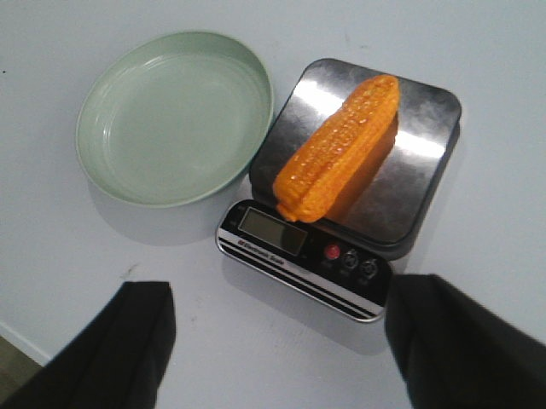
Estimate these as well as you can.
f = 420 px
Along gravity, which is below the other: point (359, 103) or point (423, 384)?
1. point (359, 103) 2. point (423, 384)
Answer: 1
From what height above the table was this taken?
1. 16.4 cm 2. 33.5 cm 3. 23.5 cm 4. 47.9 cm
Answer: 2
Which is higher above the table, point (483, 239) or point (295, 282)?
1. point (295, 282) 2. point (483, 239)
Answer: 1
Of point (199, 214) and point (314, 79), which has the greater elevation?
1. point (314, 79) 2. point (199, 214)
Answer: 1
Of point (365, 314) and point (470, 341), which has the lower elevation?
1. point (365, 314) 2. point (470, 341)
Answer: 1
